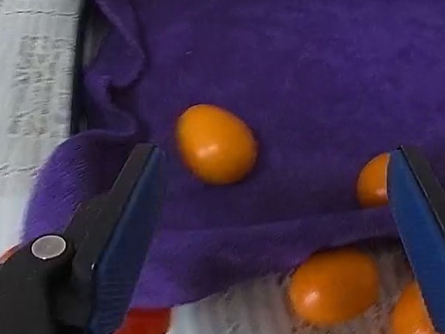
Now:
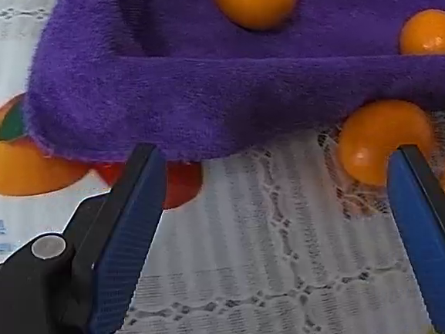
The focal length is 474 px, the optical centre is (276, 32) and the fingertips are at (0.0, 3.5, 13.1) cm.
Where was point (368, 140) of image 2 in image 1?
[317, 286]
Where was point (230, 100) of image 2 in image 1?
[186, 265]
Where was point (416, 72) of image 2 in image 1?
[361, 226]
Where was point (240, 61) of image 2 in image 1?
[192, 232]
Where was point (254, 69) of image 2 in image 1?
[205, 240]
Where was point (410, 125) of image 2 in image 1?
[354, 274]
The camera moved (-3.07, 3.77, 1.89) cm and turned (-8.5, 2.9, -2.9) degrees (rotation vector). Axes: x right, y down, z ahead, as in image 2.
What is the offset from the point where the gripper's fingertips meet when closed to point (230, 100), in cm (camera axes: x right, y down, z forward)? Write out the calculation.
Match in image 1: (186, 265)
Lens distortion: too large to triangulate
Depth ≈ 14.2 cm
Right of the camera = (x - centre x) * depth / focal length = (230 - 276) * 14.2 / 474 = -1.4 cm
Down from the camera = (y - centre y) * depth / focal length = (100 - 32) * 14.2 / 474 = 2.0 cm
Offset = (right, down, depth) - fingertips = (-1.4, 2.0, 14.2) - (0.0, 3.5, 13.1) = (-1.4, -1.5, 1.1) cm
Between the fingers? maybe
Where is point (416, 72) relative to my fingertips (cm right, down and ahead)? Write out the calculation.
Match in image 1: (361, 226)
Lens distortion: noticeable, but triangulation still works here
With the camera's turn undone = (361, 226) rotated by (8.5, -2.9, 2.9) degrees = (325, 150)
Parallax in x = 325 - 416 = -91 px
Pixels from centre = 325 - 276 = 49 px
Depth = (focal length * move right - pixels from centre * move ahead) / parallax = (474 * (-3.07) - 49 * 1.89) / (-91) = (-1455.18 - 92.61) / (-91) = -1547.79 / (-91) = 17.0 cm
Right of the camera ≈ 5.2 cm
Down from the camera ≈ 1.5 cm
Offset = (right, down, depth) - fingertips = (5.2, 1.5, 17.0) - (0.0, 3.5, 13.1) = (5.2, -2.0, 3.9) cm
Between the fingers? no
